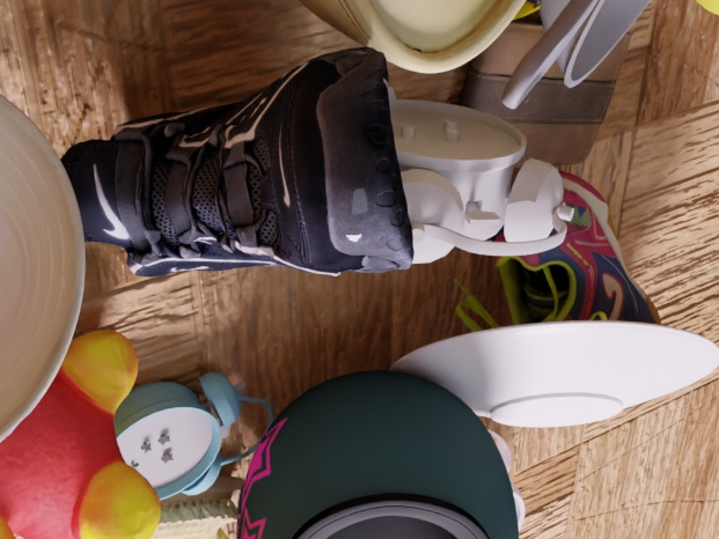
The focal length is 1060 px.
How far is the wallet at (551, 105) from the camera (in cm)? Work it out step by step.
Edge pixels: (623, 37), (582, 162)
Physical span across the view ~ 8.4 cm
Apparent span = sqrt((623 - 582)**2 + (162 - 37)**2) = 132 px
Depth = focal length * physical span / apparent span = 1060 * 8.4 / 132 = 67.5 cm
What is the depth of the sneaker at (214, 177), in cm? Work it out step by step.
Edge pixels: (62, 161), (399, 161)
Physical span across the view ~ 15.1 cm
Apparent span = 399 - 62 = 337 px
Depth = focal length * physical span / apparent span = 1060 * 15.1 / 337 = 47.5 cm
